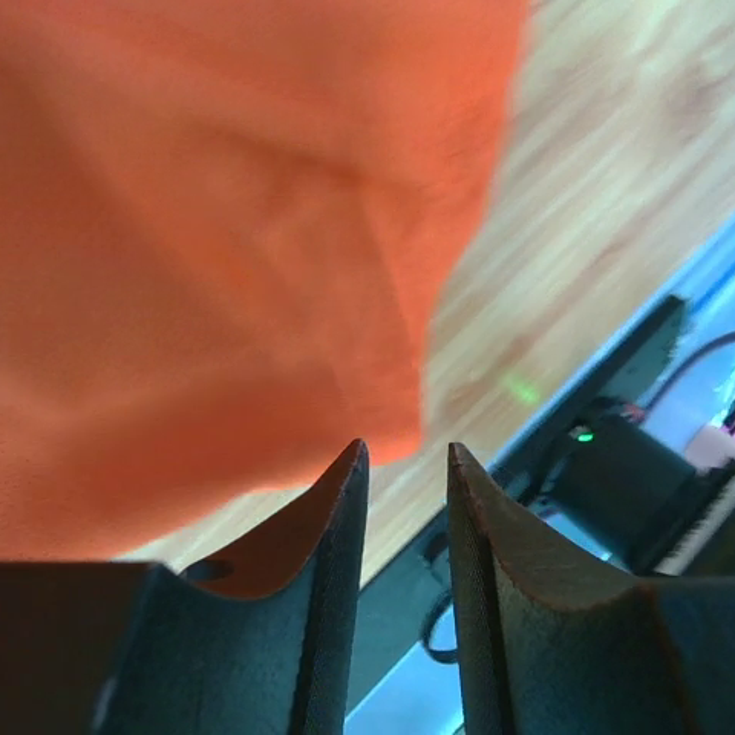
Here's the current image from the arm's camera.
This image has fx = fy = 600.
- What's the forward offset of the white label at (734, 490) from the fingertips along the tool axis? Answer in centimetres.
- 4.7 cm.
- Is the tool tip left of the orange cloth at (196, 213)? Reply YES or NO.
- NO.
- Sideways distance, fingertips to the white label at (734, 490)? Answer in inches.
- Right 5.6 in.
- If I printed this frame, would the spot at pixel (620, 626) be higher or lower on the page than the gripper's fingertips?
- Lower.
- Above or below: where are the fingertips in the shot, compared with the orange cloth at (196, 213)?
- Below.
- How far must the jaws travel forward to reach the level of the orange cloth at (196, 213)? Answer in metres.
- 0.009 m.
